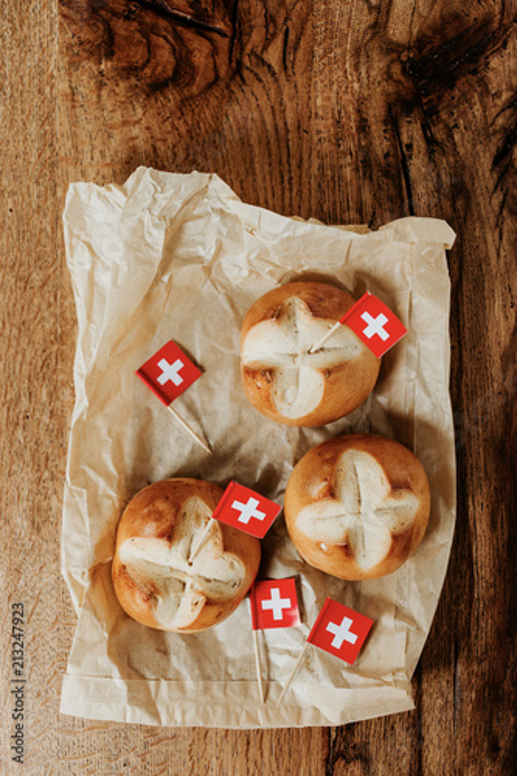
Estimate the distance between the camera and the bread bun @ 171,564.

Maybe 20.6 in.

What's the grasp width for the bread bun @ 171,564?

Something like 3.7 in.

Can I get the width of the toothpick flag stick @ 274,609?

Around 1.3 in, I'd say.

Estimate the brown baking paper @ 135,443's real width, not how big it looks in the image.

Close to 10.1 in.

